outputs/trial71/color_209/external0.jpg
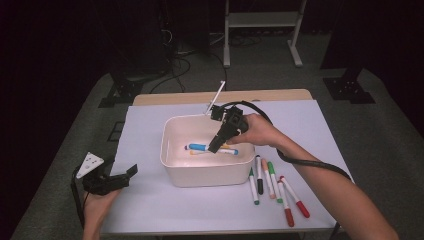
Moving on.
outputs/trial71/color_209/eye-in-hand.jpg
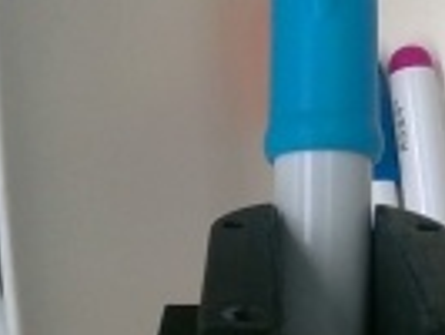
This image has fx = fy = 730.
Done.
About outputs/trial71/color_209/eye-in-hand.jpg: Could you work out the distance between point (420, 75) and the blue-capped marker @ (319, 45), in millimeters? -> 143mm
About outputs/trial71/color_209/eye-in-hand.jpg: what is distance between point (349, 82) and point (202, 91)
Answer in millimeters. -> 100mm
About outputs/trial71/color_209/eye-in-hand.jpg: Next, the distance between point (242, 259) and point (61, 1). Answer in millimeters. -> 90mm
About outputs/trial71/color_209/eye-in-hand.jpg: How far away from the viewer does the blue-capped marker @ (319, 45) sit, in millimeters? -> 107mm
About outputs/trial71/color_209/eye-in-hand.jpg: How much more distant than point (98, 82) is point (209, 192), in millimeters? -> 31mm
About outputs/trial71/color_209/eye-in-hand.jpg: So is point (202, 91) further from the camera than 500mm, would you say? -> no
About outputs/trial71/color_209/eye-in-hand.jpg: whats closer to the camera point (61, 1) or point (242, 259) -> point (242, 259)
